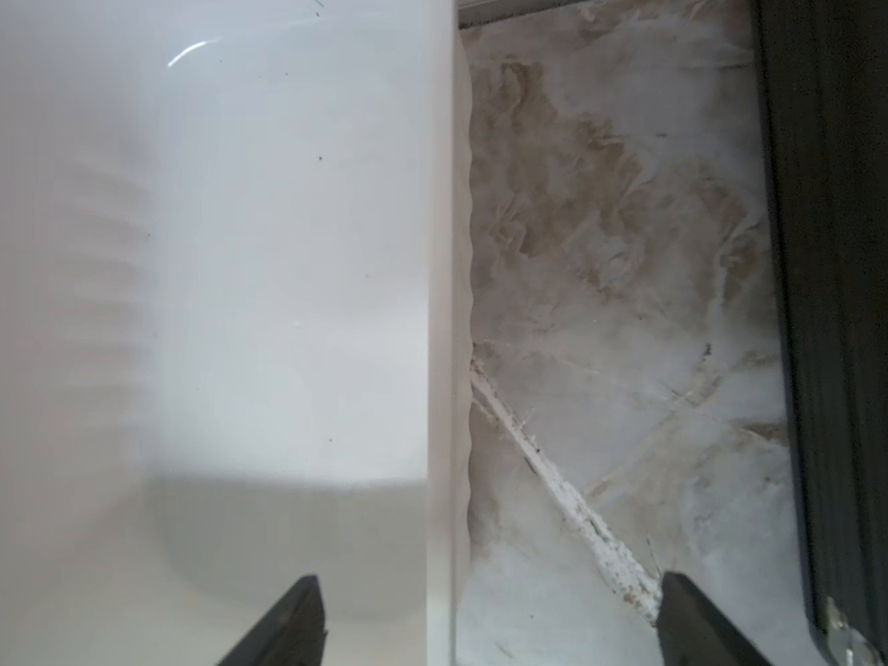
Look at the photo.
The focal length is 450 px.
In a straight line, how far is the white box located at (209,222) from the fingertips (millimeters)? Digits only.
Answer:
173
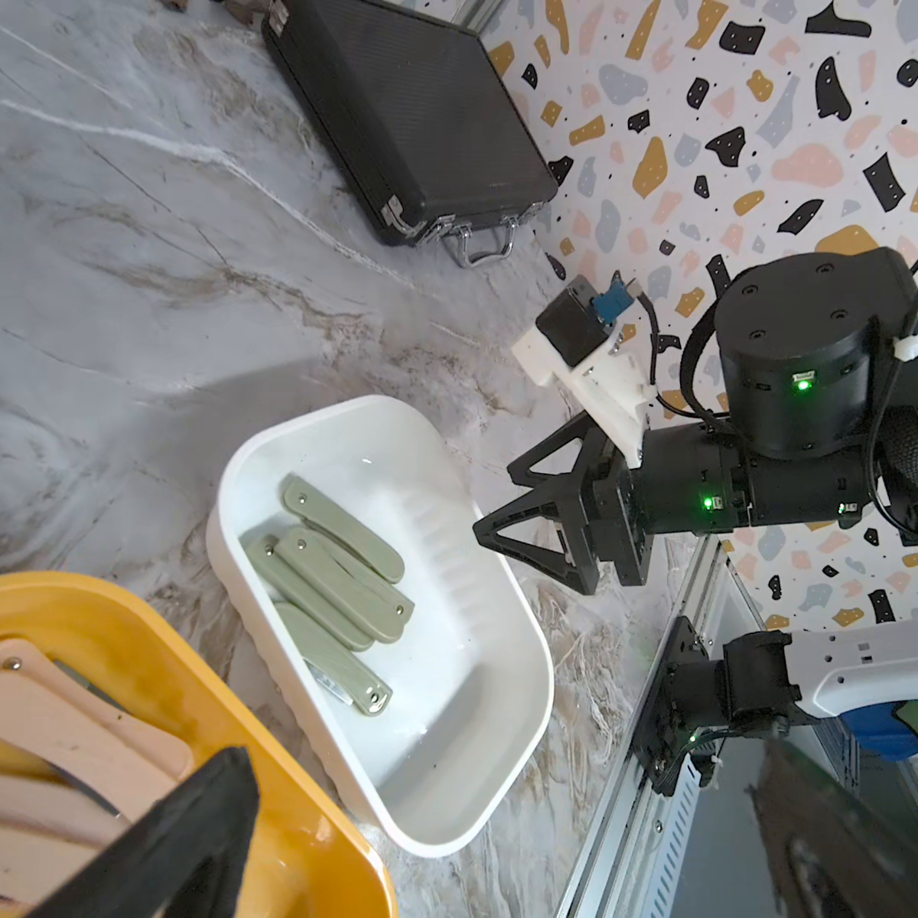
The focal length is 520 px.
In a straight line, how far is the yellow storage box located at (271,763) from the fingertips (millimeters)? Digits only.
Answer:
188
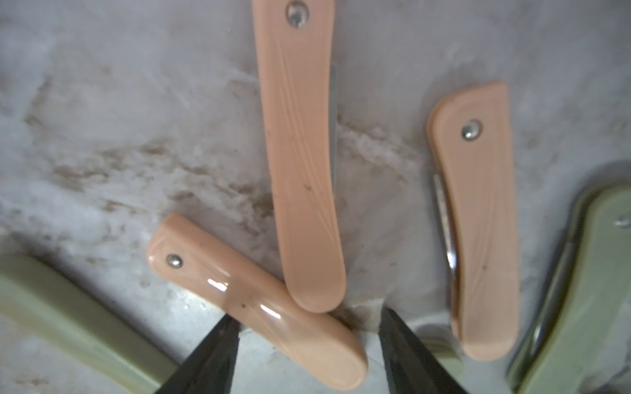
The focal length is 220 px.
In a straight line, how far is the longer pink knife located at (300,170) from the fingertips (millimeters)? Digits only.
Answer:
64
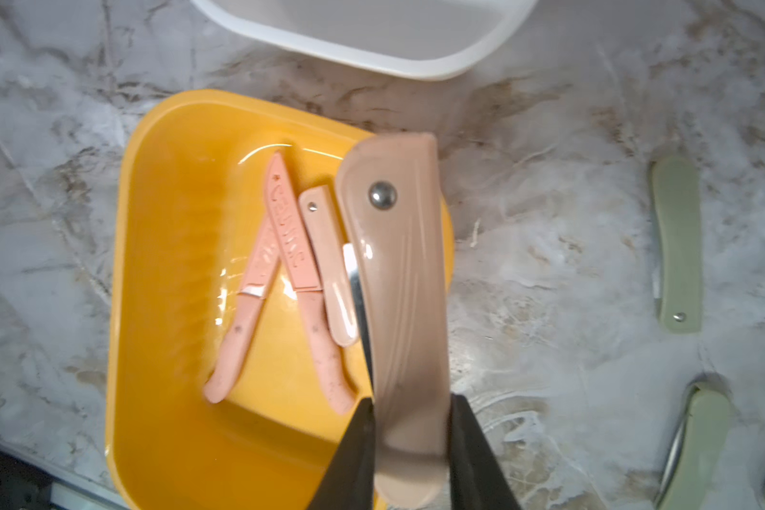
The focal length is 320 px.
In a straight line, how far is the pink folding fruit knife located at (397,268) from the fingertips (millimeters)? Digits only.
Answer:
48
